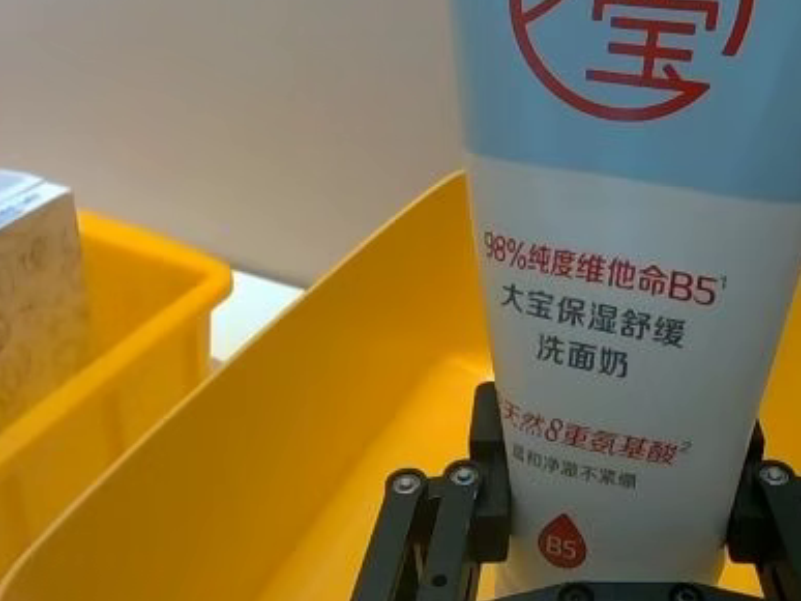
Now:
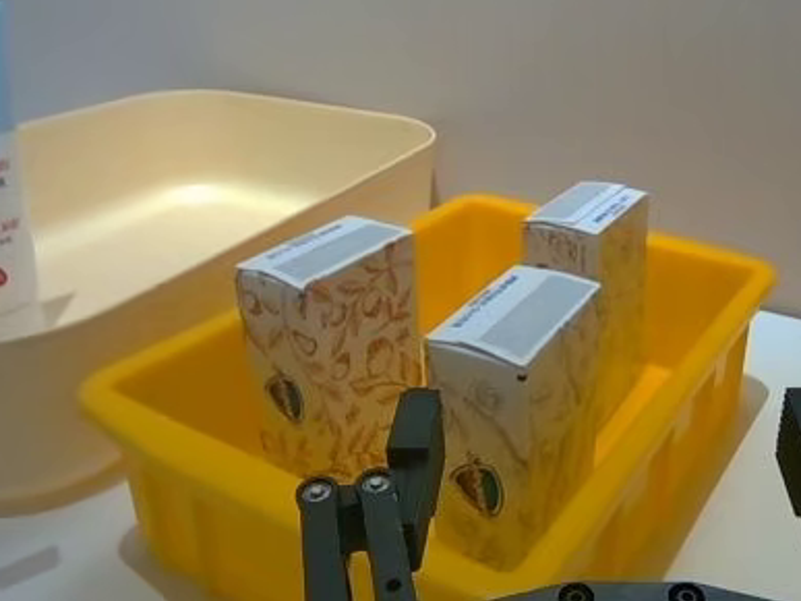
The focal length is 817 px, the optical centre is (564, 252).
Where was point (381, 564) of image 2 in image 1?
on the gripper
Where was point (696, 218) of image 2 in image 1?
[217, 187]
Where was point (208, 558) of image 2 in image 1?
out of view
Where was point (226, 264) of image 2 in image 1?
out of view
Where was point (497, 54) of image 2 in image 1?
out of view
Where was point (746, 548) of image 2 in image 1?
hidden
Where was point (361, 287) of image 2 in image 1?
out of view
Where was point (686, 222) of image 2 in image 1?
[206, 191]
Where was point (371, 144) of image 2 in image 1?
out of view
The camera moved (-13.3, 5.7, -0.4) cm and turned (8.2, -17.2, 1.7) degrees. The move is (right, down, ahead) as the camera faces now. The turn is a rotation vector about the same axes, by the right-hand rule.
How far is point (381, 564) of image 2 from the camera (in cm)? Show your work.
In image 1: it moves with the camera, so can't triangulate
Estimated depth ≈ 13.6 cm
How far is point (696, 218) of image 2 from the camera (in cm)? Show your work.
In image 1: (217, 187)
Lens distortion: small
Without the rotation = (217, 187) rotated by (-8.2, 17.2, -1.7) degrees = (481, 312)
Shift in x = 481 − 696 = -215 px
Pixels from centre = 481 − 564 = -83 px
Depth = (focal length × move right − pixels from centre × move ahead) / shift = (817 × (-13.3) − (-83) × (-0.4)) / (-215) = (-10866.1 − 33.2) / (-215) = -10899.3 / (-215) = 50.7 cm
